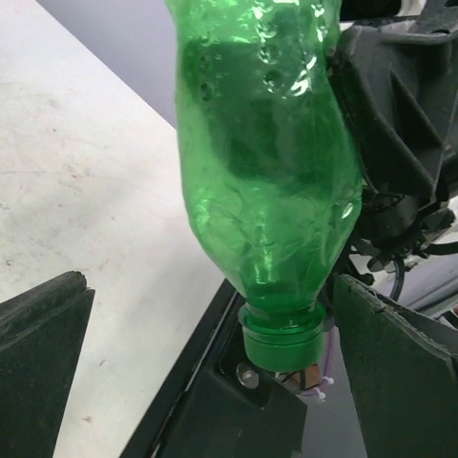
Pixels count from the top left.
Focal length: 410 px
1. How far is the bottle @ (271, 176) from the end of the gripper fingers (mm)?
50 millimeters
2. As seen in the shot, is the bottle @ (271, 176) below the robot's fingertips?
no
